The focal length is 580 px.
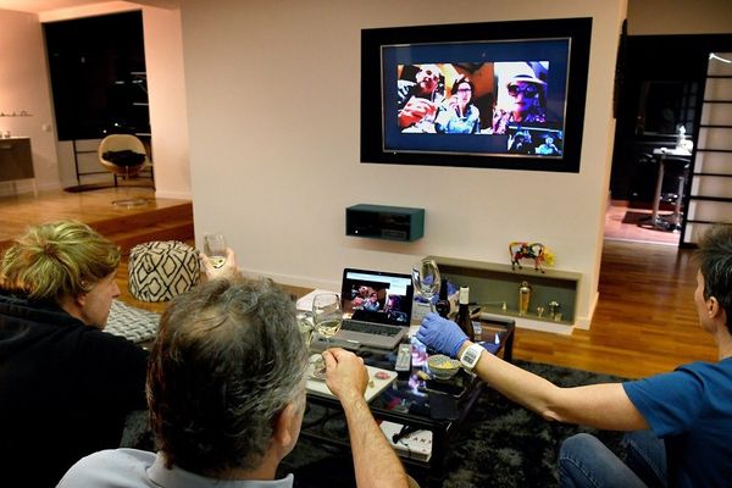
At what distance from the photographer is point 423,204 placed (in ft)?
13.6

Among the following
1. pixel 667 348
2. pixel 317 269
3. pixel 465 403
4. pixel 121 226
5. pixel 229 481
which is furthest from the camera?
pixel 121 226

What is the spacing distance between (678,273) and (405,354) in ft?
13.1

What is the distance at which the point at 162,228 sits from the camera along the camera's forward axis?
617cm

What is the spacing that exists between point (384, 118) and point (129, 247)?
3.10m

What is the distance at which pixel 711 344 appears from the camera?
143 inches

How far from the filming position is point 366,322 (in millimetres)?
2492

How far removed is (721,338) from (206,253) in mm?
1672

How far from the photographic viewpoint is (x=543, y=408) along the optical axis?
1.42 metres

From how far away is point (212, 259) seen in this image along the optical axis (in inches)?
83.3

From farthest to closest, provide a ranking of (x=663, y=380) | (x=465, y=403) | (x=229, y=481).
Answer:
(x=465, y=403)
(x=663, y=380)
(x=229, y=481)

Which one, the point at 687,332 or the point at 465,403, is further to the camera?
the point at 687,332

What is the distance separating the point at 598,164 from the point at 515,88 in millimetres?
708

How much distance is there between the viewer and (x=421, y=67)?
3.92 meters

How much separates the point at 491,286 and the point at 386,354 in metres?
1.89

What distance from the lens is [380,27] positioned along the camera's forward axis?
399 cm

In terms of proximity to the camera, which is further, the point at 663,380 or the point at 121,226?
the point at 121,226

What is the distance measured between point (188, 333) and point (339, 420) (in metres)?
1.94

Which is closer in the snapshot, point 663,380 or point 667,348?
point 663,380

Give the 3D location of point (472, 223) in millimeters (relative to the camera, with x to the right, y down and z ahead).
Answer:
(745, -140, 4023)

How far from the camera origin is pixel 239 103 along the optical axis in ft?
15.0

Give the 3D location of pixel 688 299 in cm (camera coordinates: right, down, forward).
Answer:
(251, 43, 448)

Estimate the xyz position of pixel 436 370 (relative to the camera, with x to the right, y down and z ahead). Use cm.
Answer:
(25, 45, 204)
